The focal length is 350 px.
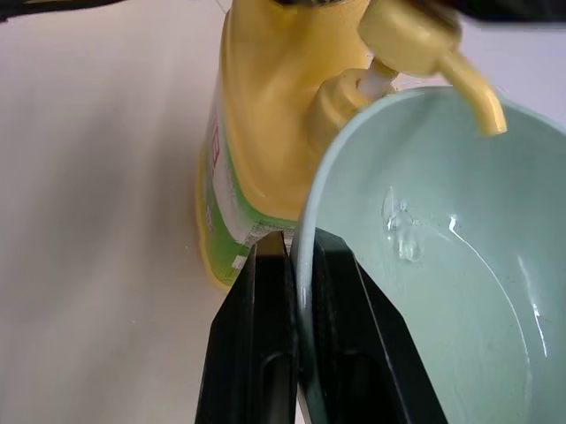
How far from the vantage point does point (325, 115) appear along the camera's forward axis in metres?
0.112

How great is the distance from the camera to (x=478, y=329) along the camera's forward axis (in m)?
0.134

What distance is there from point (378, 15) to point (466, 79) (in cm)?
2.8

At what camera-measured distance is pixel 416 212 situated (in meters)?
0.137

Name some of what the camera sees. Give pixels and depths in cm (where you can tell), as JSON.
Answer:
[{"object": "pump spout", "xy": [473, 92], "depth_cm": 8.8}, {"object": "small clear blob", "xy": [401, 234]}]

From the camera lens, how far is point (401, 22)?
8.7 cm

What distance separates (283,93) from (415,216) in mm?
72

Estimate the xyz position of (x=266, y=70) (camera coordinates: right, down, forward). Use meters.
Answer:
(-0.005, -0.059, 0.147)

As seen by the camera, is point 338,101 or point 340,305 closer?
point 340,305

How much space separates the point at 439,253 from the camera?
139 millimetres

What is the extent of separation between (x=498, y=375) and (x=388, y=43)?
0.127 metres

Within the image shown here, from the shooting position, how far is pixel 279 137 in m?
0.134

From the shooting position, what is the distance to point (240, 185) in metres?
0.146

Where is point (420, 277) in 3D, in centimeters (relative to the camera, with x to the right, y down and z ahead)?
(5.5, 2.6, 13.2)

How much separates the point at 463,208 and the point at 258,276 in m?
0.110

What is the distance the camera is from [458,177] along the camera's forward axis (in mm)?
135

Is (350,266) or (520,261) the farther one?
(520,261)

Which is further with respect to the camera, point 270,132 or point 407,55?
point 270,132
